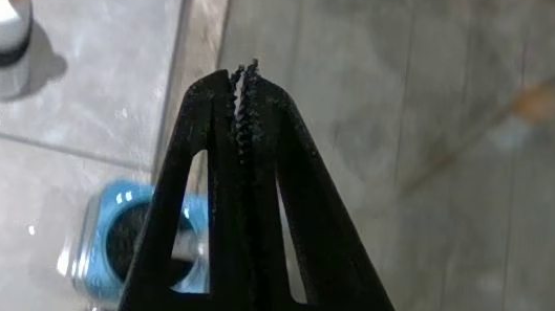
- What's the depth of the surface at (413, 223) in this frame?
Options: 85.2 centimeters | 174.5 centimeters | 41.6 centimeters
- 85.2 centimeters
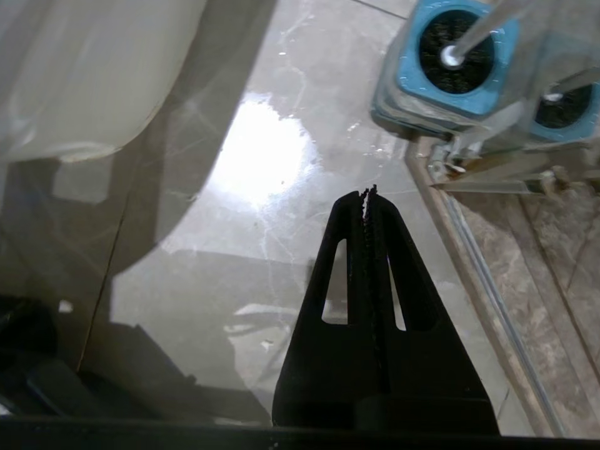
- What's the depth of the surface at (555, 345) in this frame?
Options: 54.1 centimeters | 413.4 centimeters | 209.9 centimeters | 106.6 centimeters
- 54.1 centimeters
